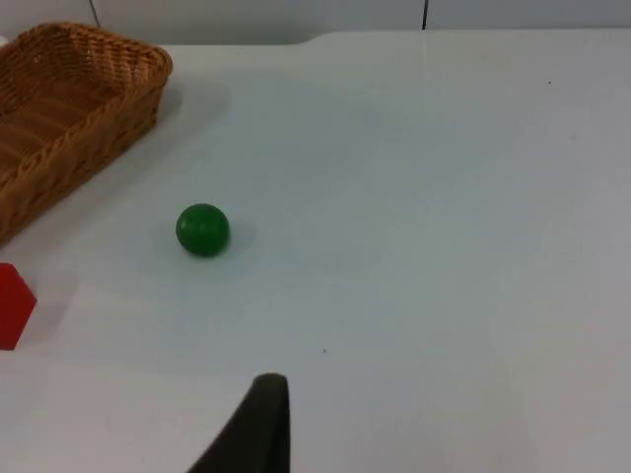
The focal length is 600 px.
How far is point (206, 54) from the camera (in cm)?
71.5
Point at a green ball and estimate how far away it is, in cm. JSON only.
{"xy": [202, 230], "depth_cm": 49.0}
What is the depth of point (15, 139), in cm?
61.4
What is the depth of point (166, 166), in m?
0.59
